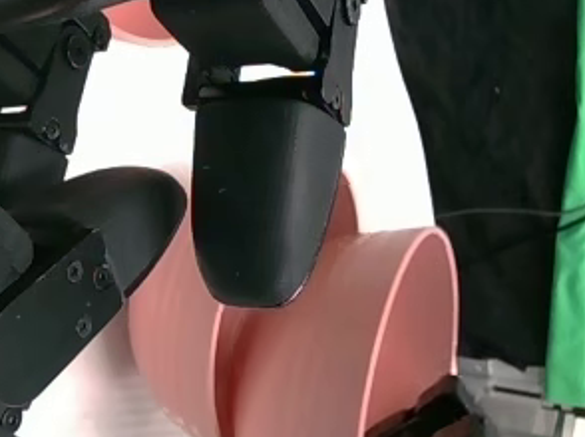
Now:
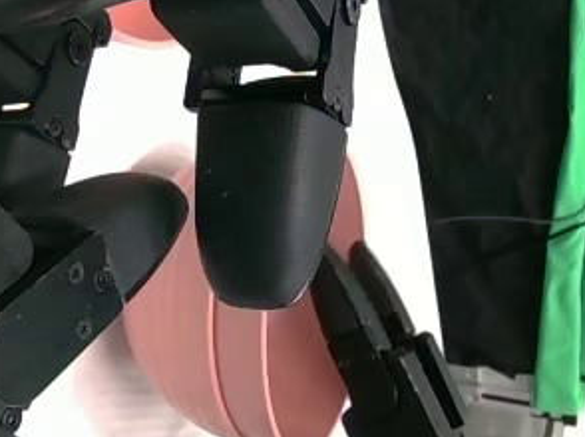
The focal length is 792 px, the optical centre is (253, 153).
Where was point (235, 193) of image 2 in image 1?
[232, 192]
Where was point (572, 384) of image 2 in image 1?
[582, 376]
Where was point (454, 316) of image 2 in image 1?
[465, 310]
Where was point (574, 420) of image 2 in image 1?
[584, 412]
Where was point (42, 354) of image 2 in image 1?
on the gripper
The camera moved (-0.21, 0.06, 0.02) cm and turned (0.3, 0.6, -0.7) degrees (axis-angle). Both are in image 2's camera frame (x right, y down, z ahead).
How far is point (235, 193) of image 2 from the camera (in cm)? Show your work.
Match in image 1: (232, 192)
Lens distortion: small
With the camera's turn undone = (232, 192) rotated by (-0.3, -0.6, 0.7) degrees = (223, 196)
Shift in x = 223 − 235 = -12 px
Pixels from centre = 223 − 253 = -30 px
Depth = (focal length × move right − pixels from centre × move ahead) / shift = (792 × (-0.21) − (-30) × 0.02) / (-12) = (-166.32 − (-0.6)) / (-12) = -165.72 / (-12) = 13.8 cm
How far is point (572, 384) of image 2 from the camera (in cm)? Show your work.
Match in image 1: (582, 376)
Lens distortion: small
With the camera's turn undone = (582, 376) rotated by (-0.3, -0.6, 0.7) degrees = (570, 383)
Shift in x = 570 − 572 = -2 px, too small to triangulate
Depth ≈ 111.4 cm
